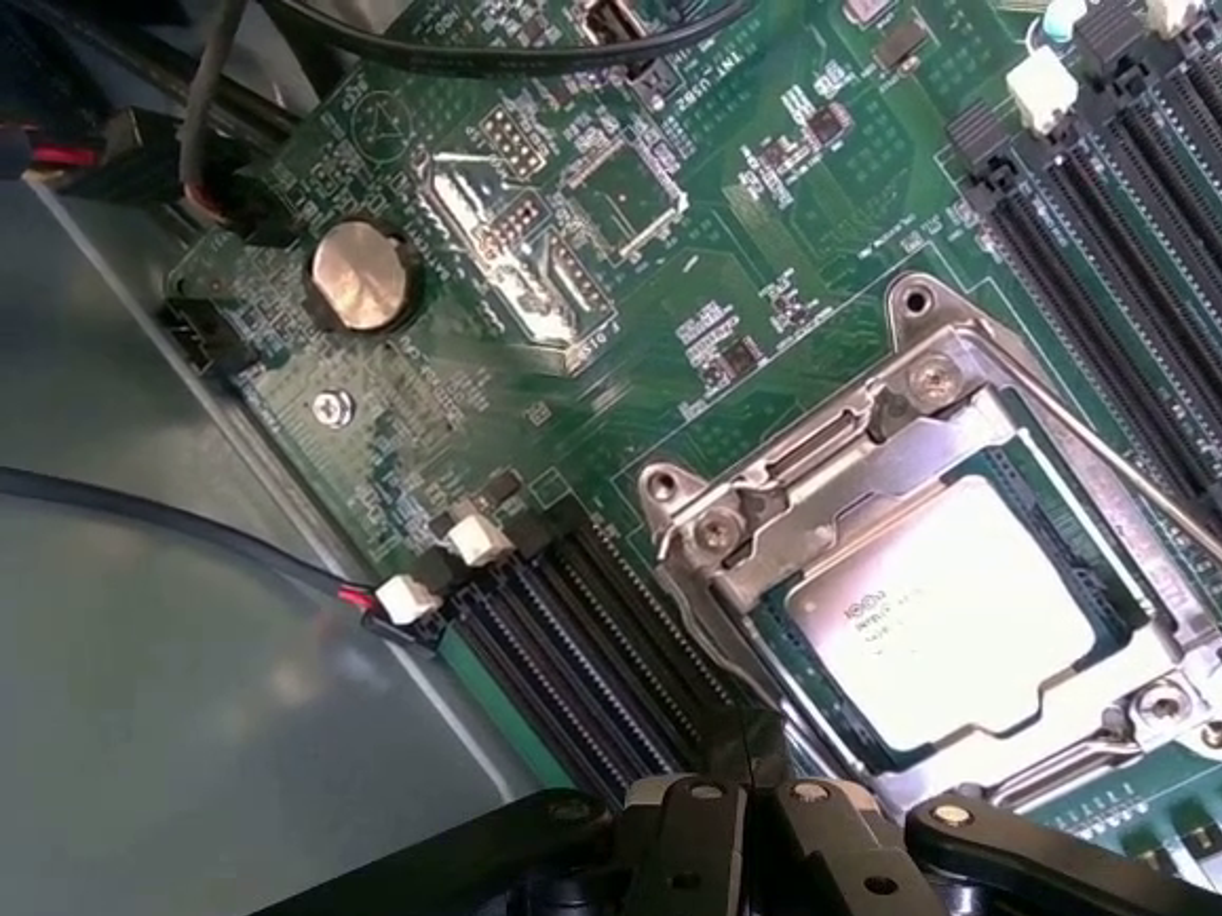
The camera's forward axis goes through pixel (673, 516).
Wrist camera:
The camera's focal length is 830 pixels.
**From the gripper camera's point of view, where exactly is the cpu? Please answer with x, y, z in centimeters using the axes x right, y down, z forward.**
(5.1, 1.7, 14.6)

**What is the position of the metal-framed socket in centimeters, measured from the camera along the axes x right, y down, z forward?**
(1.0, 0.2, 15.3)

